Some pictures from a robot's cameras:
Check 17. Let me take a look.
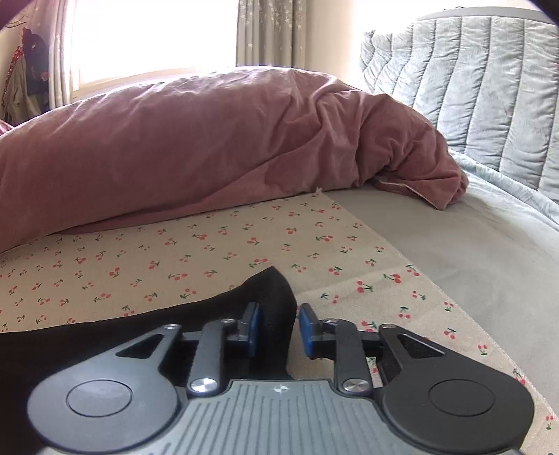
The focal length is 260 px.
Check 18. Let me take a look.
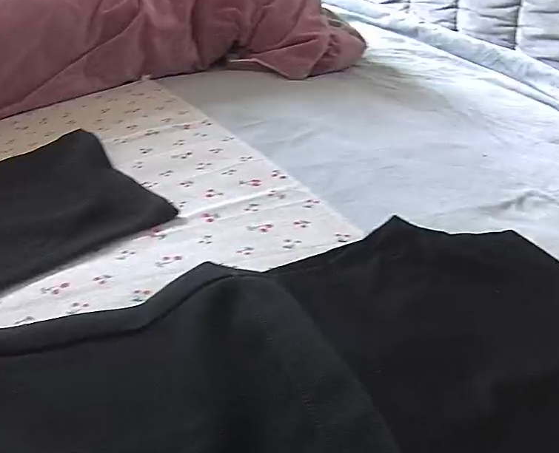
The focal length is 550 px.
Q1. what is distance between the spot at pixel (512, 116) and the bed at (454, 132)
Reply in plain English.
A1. Close to 13.7 centimetres.

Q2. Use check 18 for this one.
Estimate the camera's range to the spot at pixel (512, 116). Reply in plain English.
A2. Maybe 67.5 centimetres.

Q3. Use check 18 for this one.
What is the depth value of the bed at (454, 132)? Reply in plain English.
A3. About 60.2 centimetres.

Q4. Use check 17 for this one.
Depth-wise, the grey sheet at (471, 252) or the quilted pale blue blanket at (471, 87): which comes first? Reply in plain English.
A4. Going with the grey sheet.

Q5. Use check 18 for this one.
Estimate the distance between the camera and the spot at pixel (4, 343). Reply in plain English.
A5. The camera is 27.2 centimetres from the spot at pixel (4, 343).

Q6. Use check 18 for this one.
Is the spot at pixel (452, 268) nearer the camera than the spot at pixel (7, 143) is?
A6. yes

